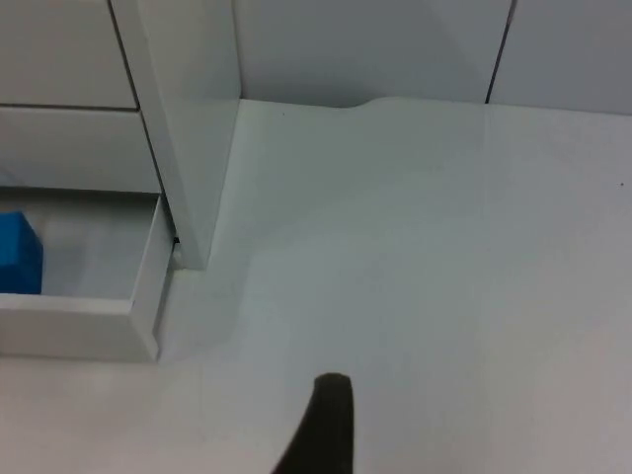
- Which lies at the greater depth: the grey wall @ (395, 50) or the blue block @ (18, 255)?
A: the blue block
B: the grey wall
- B: the grey wall
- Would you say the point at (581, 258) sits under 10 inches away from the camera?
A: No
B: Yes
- A: No
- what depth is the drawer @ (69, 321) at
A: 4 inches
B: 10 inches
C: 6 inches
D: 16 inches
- D: 16 inches
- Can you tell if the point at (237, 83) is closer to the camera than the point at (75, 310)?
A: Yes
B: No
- B: No
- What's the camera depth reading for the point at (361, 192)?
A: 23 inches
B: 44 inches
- A: 23 inches
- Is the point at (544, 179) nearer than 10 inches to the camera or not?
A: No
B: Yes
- A: No
